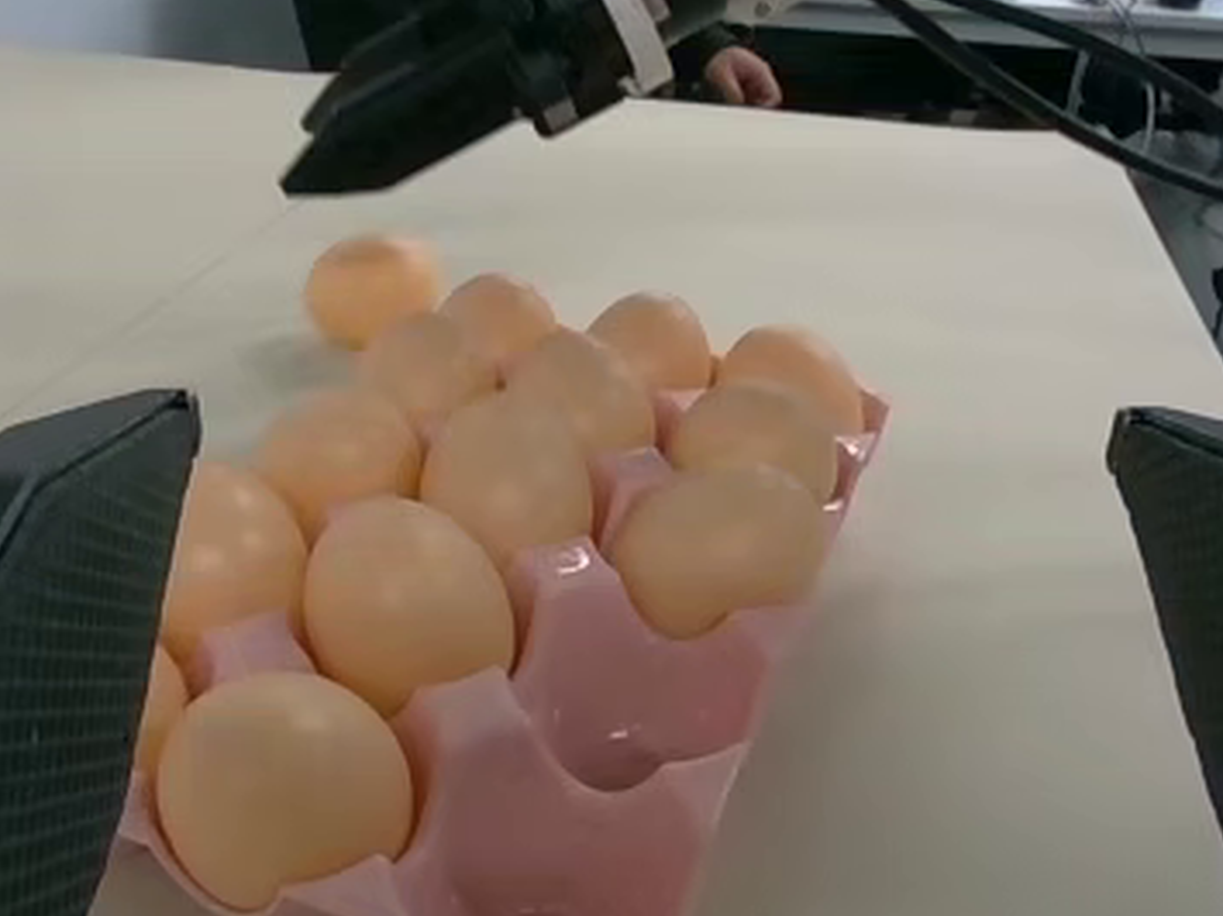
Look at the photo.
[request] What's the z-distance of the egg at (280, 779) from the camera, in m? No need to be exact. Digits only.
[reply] 0.20
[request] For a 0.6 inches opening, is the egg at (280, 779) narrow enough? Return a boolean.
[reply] false
